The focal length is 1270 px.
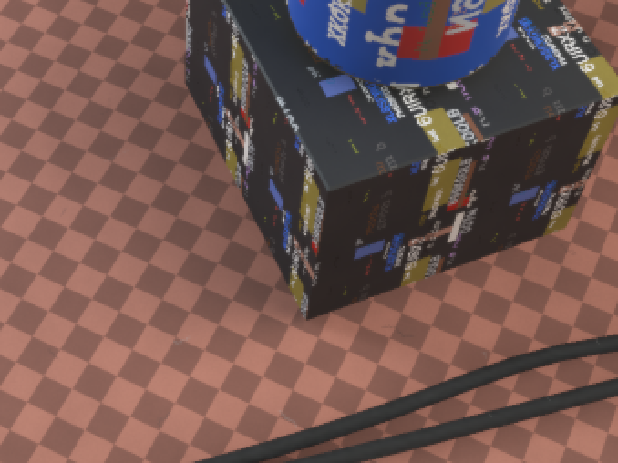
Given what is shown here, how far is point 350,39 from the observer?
390 mm

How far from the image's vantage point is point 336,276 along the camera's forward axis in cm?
43.4

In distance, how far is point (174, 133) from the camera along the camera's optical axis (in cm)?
49.3

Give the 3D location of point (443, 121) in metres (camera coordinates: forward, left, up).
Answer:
(0.402, -0.042, 0.035)

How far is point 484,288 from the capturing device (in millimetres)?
467

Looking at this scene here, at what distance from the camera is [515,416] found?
435 mm

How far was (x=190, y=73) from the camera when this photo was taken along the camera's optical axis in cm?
49.3

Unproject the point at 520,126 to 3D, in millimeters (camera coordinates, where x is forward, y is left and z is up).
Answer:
(404, -66, 33)

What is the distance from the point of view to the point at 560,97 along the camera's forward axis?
41.1 cm

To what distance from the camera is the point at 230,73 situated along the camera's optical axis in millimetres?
441

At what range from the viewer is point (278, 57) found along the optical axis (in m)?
0.410

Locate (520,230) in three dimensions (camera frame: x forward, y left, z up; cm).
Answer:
(46.8, -7.6, 0.1)
